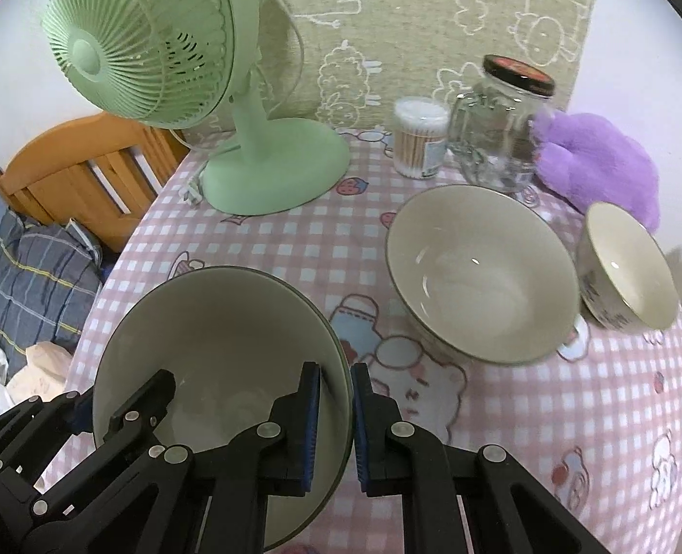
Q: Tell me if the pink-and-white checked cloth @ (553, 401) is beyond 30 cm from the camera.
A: no
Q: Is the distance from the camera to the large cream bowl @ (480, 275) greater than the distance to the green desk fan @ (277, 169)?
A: no
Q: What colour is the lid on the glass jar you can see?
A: Dark, nearly black, with a reddish rim
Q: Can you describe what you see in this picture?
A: My black gripper is holding the rim of a bowl over a table with a checked cloth, with two more bowls, a fan, a glass jar, a tub of cotton swabs and a purple plush-looking object nearby.
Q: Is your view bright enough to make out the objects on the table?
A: Yes, the scene is evenly lit and the objects are easy to make out.
